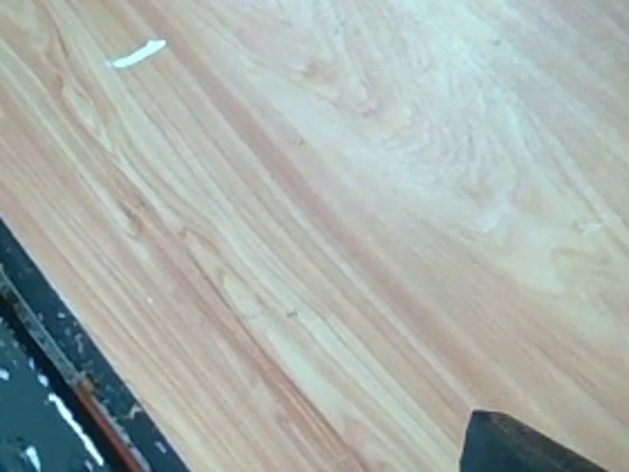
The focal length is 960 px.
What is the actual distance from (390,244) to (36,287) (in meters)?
0.205

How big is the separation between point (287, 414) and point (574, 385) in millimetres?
111

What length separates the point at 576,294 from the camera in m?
0.307

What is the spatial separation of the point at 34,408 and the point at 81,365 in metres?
0.030

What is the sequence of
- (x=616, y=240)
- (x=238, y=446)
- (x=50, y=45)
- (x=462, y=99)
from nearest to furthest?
(x=616, y=240)
(x=462, y=99)
(x=238, y=446)
(x=50, y=45)

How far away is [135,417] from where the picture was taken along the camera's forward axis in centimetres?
43.7

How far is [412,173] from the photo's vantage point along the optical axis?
333 mm

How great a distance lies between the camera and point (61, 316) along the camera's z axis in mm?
454

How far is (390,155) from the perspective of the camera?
33.6 centimetres

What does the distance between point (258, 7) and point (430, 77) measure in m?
0.075

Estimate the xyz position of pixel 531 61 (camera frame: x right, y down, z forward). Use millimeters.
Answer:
(66, -53, 309)

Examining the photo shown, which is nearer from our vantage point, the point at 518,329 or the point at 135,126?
the point at 518,329

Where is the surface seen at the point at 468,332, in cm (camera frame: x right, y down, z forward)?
(5.1, 3.3, 32.7)

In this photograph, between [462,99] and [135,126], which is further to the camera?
[135,126]

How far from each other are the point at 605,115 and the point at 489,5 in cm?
5.1

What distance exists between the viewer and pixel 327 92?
348mm

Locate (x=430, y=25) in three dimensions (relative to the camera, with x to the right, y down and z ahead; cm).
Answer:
(3.7, -6.8, 32.6)

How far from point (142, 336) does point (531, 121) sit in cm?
18.6

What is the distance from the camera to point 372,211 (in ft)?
1.123

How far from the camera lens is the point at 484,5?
1.036 ft

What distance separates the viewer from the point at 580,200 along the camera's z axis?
0.304 metres

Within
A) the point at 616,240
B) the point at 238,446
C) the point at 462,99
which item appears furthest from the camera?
the point at 238,446
